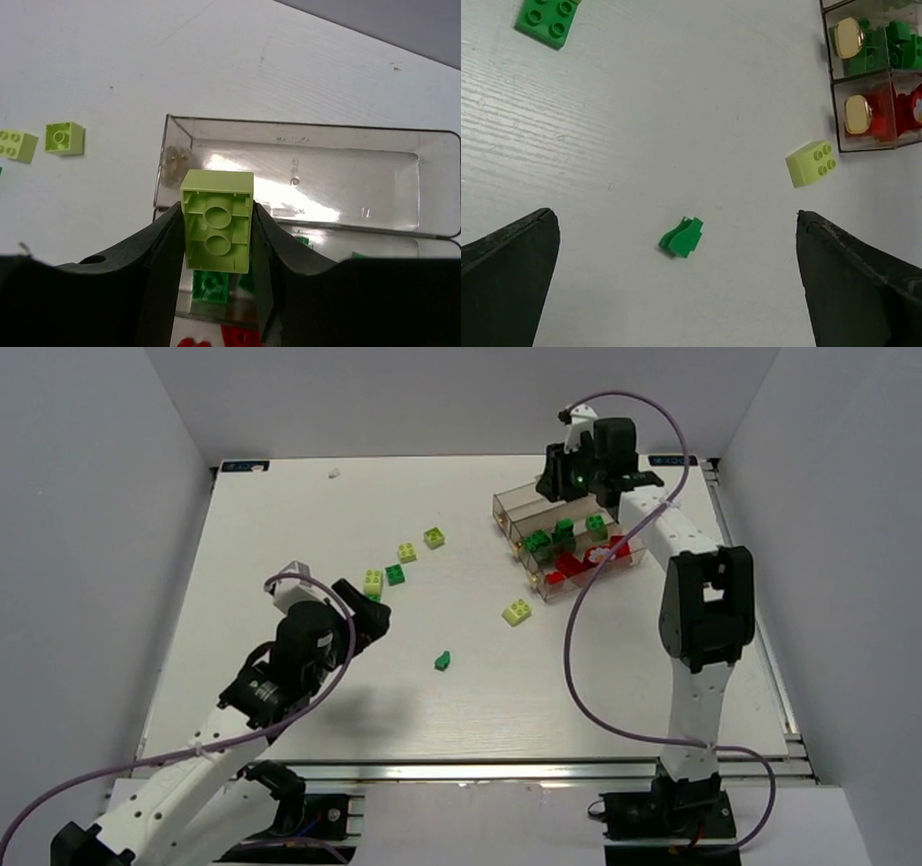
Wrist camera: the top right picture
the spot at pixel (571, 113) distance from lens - 295 mm
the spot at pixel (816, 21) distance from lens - 462 mm
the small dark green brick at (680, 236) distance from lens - 328 mm
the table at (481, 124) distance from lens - 261 mm
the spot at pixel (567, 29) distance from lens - 285 mm
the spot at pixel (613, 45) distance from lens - 316 mm
